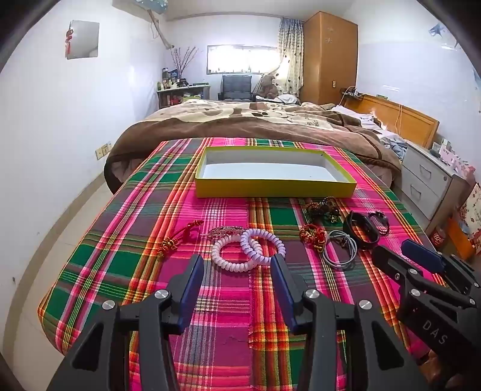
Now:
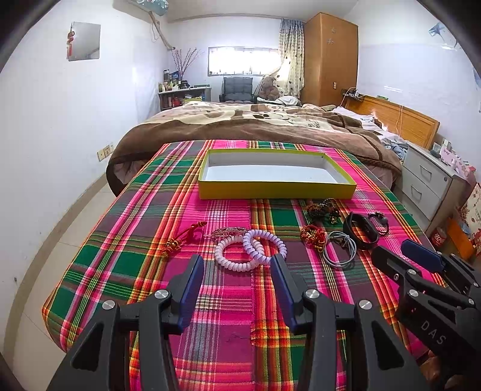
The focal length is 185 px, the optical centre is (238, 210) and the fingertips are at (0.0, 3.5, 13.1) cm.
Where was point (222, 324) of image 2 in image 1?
[218, 326]
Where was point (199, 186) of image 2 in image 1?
[196, 184]
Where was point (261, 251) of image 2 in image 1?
[260, 251]
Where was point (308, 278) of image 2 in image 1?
[308, 279]
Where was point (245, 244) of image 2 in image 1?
[243, 244]
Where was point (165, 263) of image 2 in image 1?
[160, 263]
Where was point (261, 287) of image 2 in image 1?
[259, 288]
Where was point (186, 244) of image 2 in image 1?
[182, 244]
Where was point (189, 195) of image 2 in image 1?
[186, 193]
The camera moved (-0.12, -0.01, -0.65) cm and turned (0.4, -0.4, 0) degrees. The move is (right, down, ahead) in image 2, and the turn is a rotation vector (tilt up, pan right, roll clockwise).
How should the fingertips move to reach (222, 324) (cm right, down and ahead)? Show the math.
In image 1: (218, 326)
Lens distortion: too large to triangulate
Estimated depth ~ 14.4 cm
Right of the camera ~ -1.5 cm
Down from the camera ~ 10.3 cm
Offset = (right, down, depth) - fingertips = (-1.5, 10.3, 14.4) - (0.0, 3.5, 13.1) = (-1.5, 6.8, 1.3) cm
Is that point where the fingertips would close? no
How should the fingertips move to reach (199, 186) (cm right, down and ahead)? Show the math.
In image 1: (196, 184)
Lens distortion: small
With the camera's turn undone = (196, 184) rotated by (-0.4, 0.4, 0) degrees = (197, 185)
Shift in x = 197 - 199 = -2 px, too small to triangulate
Estimated depth ~ 27.9 cm
Right of the camera = (x - centre x) * depth / focal length = (199 - 238) * 27.9 / 185 = -5.9 cm
Down from the camera = (y - centre y) * depth / focal length = (186 - 210) * 27.9 / 185 = -3.6 cm
Offset = (right, down, depth) - fingertips = (-5.9, -3.6, 27.9) - (0.0, 3.5, 13.1) = (-5.9, -7.1, 14.8) cm
Is that point where the fingertips would close? no
